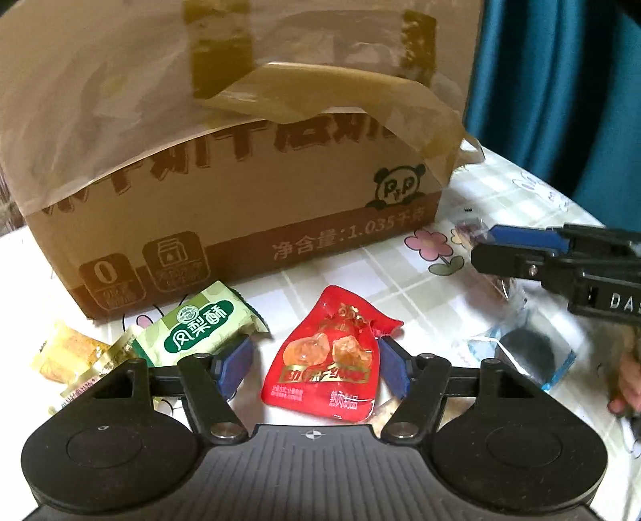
Q: Depth of the yellow packet located at x=67, y=353 from the viewer? Write "NOT_FOUND" for anything that's not in the picture.
A: 0.147 m
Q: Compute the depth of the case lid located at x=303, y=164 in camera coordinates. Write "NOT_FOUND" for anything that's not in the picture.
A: NOT_FOUND
Q: Depth comparison between the surface at x=249, y=324 and the surface at x=226, y=454: which is farther?
A: The surface at x=249, y=324
